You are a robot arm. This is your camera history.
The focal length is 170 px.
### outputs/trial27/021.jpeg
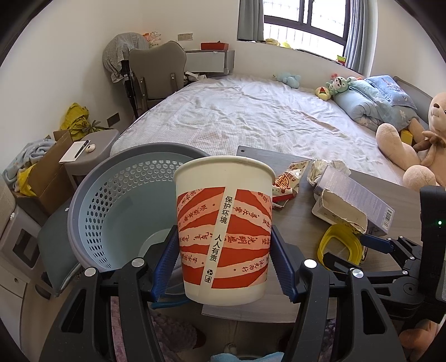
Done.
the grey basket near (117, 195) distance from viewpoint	31 centimeters.
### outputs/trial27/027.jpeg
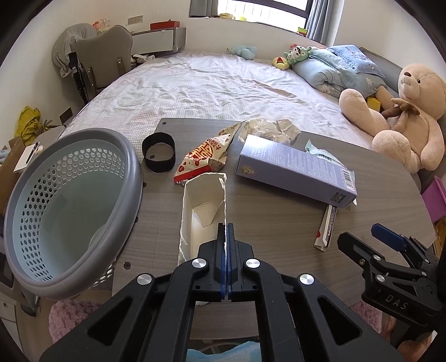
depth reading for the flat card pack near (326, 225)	17 centimeters.
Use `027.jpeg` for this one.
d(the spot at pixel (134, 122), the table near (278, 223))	47 centimeters.
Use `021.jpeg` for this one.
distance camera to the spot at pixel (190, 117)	66 centimeters.
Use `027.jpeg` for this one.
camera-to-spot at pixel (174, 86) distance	60 centimeters.
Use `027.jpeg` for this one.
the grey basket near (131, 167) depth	17 centimeters.
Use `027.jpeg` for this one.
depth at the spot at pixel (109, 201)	33 centimeters.
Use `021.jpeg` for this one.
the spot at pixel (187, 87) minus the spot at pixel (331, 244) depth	82 centimeters.
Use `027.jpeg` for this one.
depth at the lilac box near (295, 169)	17 centimeters.
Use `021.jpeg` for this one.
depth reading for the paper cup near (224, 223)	8 centimeters.
